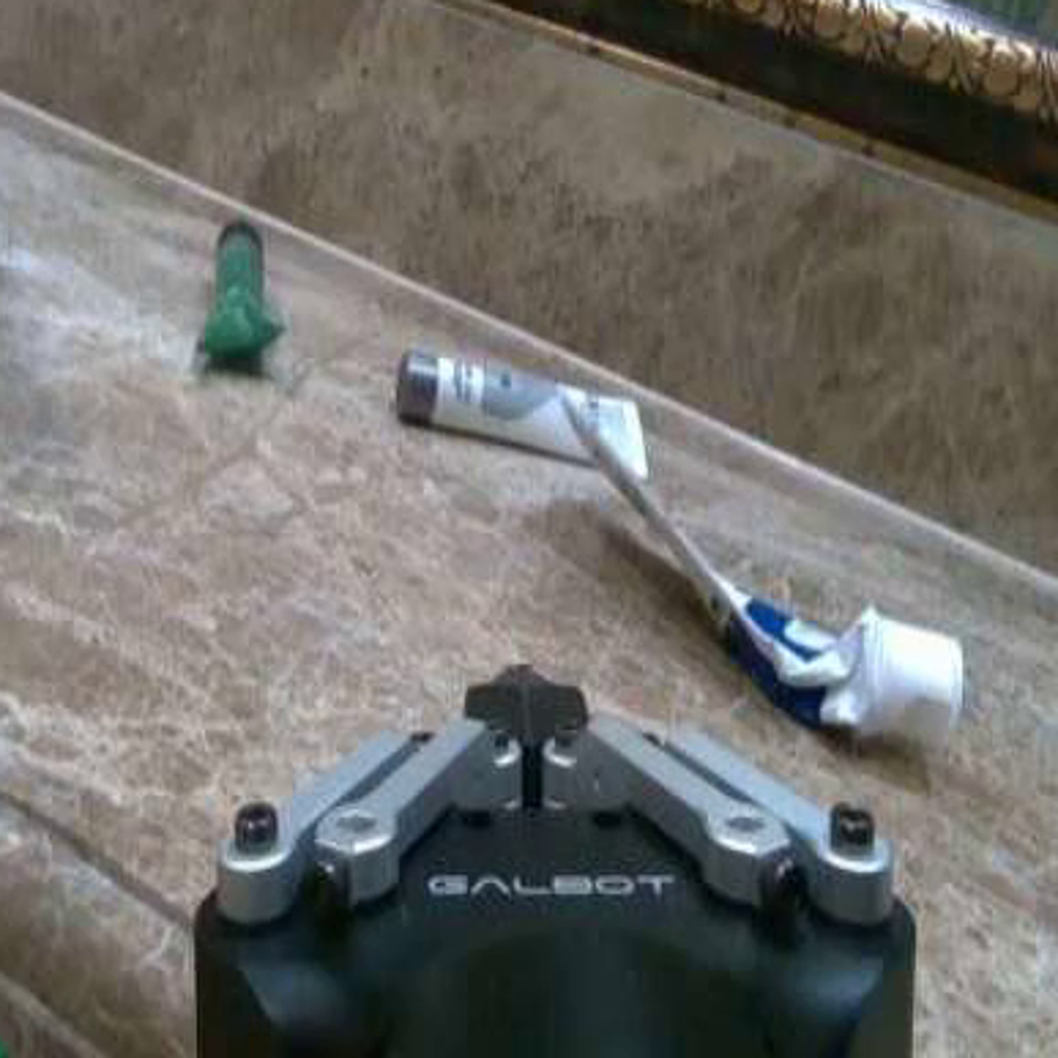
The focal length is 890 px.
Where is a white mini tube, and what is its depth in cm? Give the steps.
Location: (501, 403)
Endpoints: (398, 380), (640, 438)
Size in the image = sqrt((640 - 398)**2 + (438 - 380)**2) = 249 px
Actual size ~ 11.5 cm
Distance = focal length * actual size / size in the image = 890 * 11.5 / 249 = 41.1 cm
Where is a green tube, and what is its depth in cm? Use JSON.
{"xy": [239, 332], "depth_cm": 36.6}
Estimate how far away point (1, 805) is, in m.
0.178
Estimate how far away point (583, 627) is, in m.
0.289
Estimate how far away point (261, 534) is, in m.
0.280
